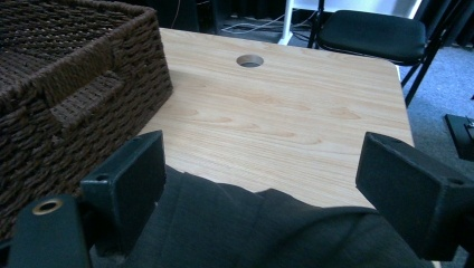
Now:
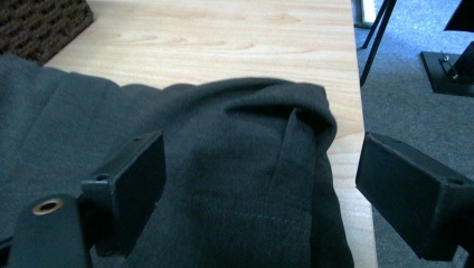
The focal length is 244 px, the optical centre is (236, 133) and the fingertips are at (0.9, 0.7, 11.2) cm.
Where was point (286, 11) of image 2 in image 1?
[346, 105]
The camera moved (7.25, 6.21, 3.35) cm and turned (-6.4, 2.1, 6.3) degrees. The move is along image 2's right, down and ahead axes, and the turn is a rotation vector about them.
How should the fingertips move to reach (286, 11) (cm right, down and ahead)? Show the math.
Match in image 1: (346, 105)
Lens distortion: small
Without the rotation = (346, 105) rotated by (6.4, -2.1, -6.3) degrees = (332, 66)
Parallax in y = 66 - 11 = 55 px
Pixels from centre = 66 - 133 = -67 px
Depth = (focal length · move down - pixels from centre · move ahead) / parallax = (244 · 6.21 - (-67) · 3.35) / 55 = (1515.24 - (-224.45)) / 55 = 1739.69 / 55 = 31.6 cm
Right of the camera ≈ 6.5 cm
Down from the camera ≈ -16.0 cm
Offset = (right, down, depth) - fingertips = (6.5, -16.0, 31.6) - (0.9, 0.7, 11.2) = (5.6, -16.7, 20.4) cm
Between the fingers? no
